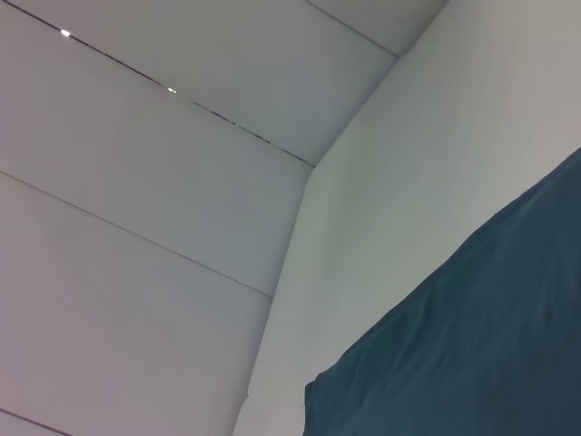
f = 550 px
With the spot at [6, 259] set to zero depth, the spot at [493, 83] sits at -345 millimeters.
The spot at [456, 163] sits 619 millimeters from the camera.
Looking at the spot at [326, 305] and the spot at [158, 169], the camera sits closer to the spot at [326, 305].
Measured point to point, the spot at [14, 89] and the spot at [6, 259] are 361 millimeters apart.
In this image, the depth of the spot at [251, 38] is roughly 1093 millimeters.
